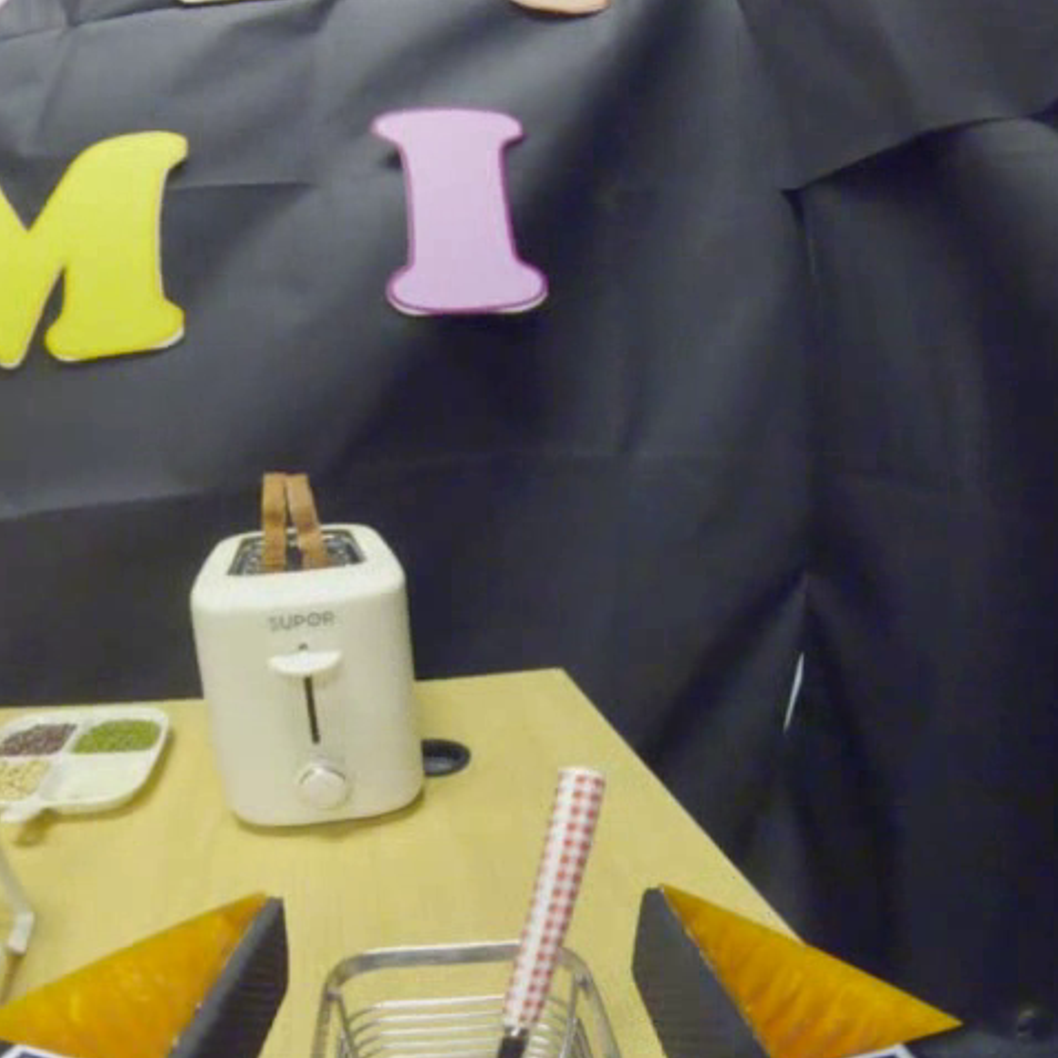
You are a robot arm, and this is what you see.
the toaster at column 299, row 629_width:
12.0 cm.
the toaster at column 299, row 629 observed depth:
37.8 cm.
